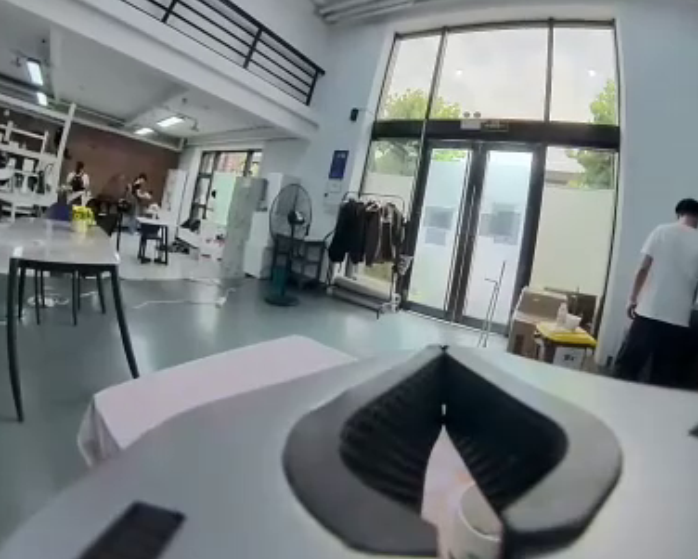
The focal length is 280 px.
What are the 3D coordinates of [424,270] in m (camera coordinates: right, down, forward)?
(1.018, -0.106, 3.797)

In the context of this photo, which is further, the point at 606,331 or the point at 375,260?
the point at 375,260

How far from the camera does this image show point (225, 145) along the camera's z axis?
20.689 ft

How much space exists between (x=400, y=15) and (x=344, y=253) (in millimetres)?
3998

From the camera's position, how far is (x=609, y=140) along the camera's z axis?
198.8 cm

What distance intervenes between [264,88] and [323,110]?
113.6 centimetres

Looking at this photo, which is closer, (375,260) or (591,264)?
(591,264)

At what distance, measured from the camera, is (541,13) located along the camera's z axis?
2057 mm

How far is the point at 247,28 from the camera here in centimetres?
312.6

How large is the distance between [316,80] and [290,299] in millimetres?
3734

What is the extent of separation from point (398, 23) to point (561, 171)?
3.59 metres

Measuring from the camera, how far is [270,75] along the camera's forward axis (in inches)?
146.71

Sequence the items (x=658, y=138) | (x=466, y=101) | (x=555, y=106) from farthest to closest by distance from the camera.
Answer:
1. (x=466, y=101)
2. (x=555, y=106)
3. (x=658, y=138)

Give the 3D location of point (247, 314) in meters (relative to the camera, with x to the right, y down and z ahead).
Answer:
(-1.138, 0.413, 3.328)

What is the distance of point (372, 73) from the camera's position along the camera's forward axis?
364.5 cm

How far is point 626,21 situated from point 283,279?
19.227ft

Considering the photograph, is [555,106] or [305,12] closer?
[555,106]

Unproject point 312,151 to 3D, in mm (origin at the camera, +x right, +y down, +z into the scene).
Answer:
(-687, -2078, 4447)

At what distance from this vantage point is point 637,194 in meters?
1.83

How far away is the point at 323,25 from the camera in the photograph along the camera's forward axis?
395.0 centimetres

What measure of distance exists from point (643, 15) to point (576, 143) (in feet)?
7.17

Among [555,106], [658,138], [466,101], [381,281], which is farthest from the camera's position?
[381,281]

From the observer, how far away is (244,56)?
328.1 centimetres
